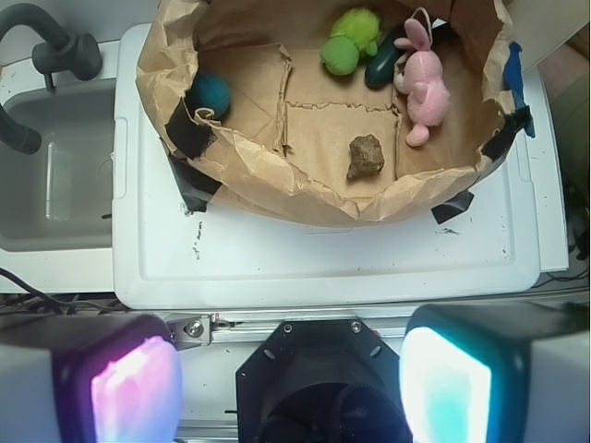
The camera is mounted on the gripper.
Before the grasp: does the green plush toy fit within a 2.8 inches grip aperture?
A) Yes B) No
A
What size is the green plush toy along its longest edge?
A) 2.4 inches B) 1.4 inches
A
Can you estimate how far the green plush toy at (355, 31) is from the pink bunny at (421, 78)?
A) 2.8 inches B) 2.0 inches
A
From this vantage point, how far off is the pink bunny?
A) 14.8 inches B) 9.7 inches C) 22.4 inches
B
